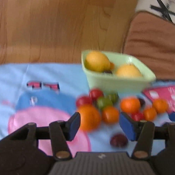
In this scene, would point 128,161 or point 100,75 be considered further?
point 100,75

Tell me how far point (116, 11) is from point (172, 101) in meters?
0.339

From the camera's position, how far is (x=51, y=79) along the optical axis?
32.1cm

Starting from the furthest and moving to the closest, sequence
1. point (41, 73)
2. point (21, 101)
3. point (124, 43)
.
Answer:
point (124, 43), point (41, 73), point (21, 101)

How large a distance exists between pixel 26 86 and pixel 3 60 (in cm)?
18.9

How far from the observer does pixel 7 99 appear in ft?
0.767

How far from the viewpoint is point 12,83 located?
27.9cm

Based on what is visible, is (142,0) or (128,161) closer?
(128,161)

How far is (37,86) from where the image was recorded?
28.3 cm

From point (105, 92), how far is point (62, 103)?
0.100 meters

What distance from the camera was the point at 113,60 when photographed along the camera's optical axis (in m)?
0.404

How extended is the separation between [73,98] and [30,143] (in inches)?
7.87

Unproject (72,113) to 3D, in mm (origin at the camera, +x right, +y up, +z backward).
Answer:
(-28, -46, -232)

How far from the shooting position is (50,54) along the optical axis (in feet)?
1.406

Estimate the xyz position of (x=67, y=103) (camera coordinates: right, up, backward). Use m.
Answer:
(-0.039, -0.030, -0.254)

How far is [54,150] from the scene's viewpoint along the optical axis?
67mm

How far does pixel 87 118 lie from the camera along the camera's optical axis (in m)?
0.187
